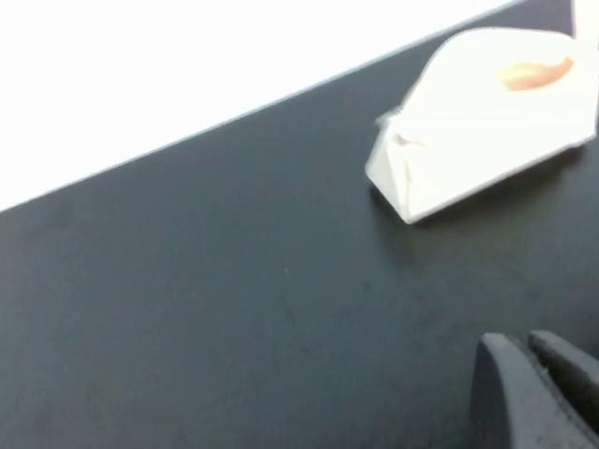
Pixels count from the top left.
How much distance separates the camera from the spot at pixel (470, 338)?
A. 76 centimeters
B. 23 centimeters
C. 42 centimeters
C

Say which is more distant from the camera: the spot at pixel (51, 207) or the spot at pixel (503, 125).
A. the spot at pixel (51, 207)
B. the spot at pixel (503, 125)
A

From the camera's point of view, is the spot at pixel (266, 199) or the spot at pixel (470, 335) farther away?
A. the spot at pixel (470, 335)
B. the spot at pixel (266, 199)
B

